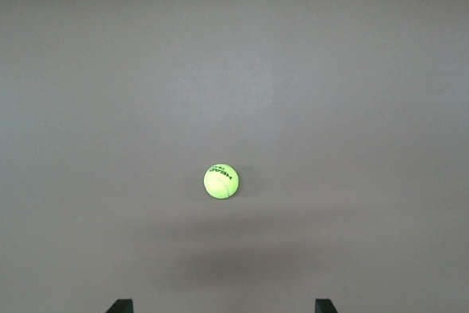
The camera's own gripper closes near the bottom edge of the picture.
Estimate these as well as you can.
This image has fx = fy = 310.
- Compute the depth of the tennis ball located at (x=221, y=178) in camera coordinates. Reply in plain English.
- That's 0.571 meters.
- In the wrist image, what vertical offset does the tennis ball located at (x=221, y=178) have from the end effector's pointing axis? Reply in plain English.
- Just 0.044 meters up.
- Looking at the image, does the tennis ball located at (x=221, y=178) sit to the right of the end effector?
- no
